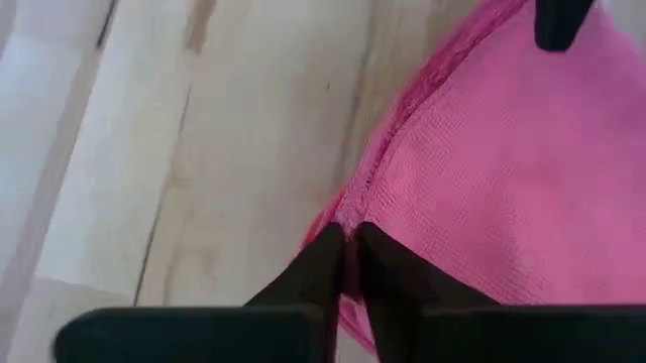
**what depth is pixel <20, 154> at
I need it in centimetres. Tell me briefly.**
14.3 centimeters, roughly.

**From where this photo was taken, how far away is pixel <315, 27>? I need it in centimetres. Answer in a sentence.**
That's 15.3 centimeters.

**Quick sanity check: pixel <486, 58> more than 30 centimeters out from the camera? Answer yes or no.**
no

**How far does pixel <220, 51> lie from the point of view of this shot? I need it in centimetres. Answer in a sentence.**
The depth is 15.1 centimeters.

